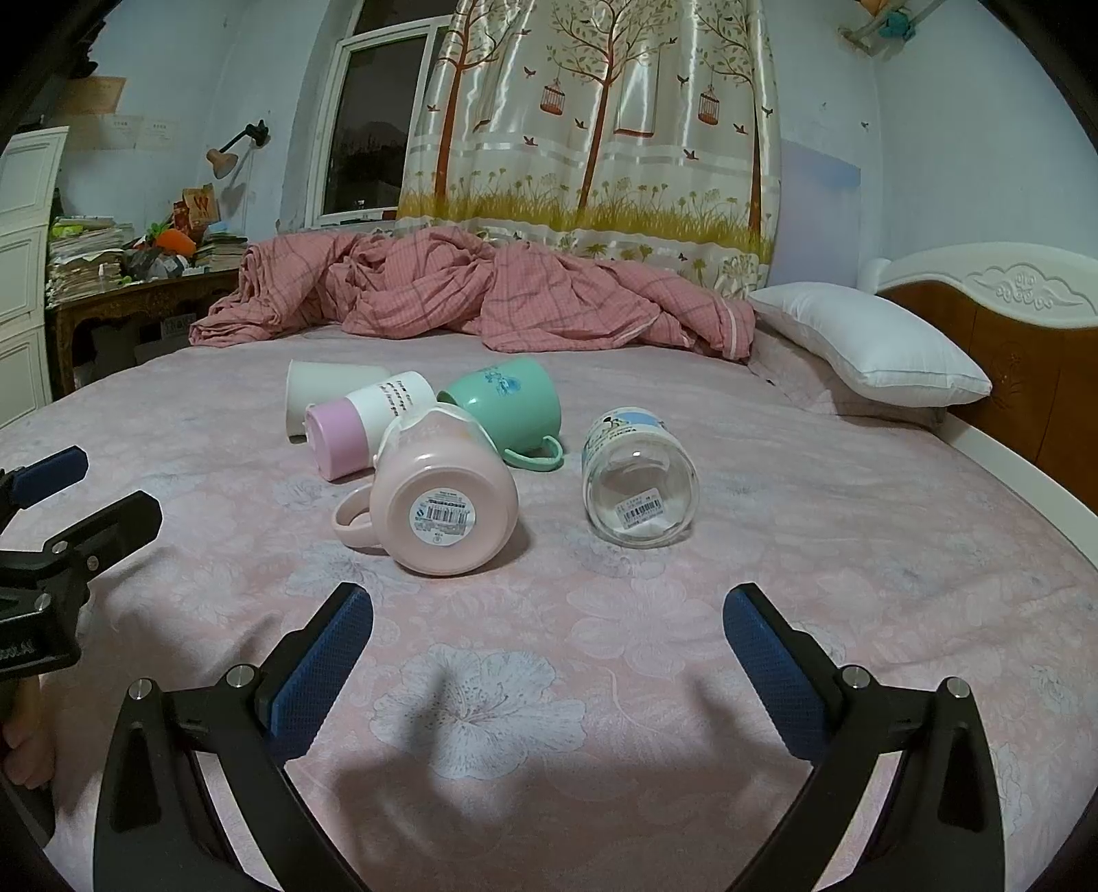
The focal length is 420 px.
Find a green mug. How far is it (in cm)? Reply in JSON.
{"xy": [512, 401], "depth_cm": 36.2}
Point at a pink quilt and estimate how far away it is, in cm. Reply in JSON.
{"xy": [528, 298], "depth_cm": 99.2}
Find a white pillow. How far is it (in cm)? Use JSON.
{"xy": [886, 354], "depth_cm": 56.1}
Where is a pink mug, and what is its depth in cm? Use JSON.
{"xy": [440, 503], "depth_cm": 21.5}
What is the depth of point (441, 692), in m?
0.157
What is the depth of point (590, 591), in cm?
23.5
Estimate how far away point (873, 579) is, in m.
0.245
